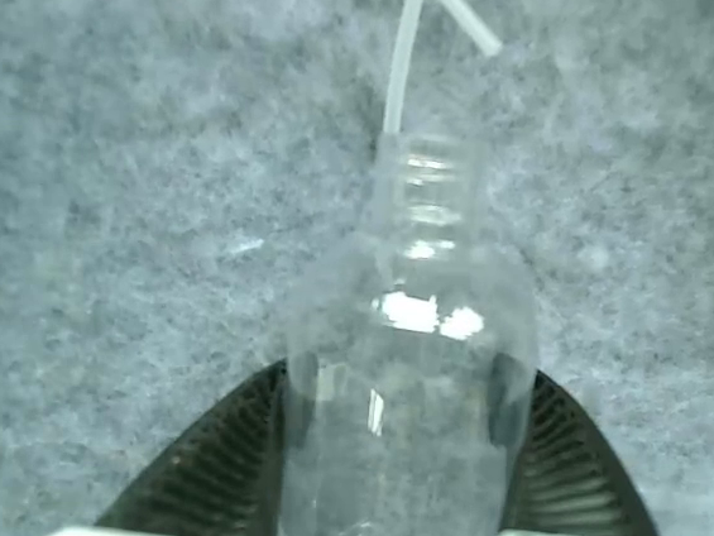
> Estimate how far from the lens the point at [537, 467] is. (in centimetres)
9.1 cm
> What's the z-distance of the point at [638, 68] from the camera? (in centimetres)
10.7 cm
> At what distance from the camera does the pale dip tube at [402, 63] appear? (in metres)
0.109 m
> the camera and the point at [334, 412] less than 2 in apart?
no
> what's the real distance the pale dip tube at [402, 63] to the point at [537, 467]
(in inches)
3.0 in
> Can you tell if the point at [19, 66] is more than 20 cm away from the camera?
no
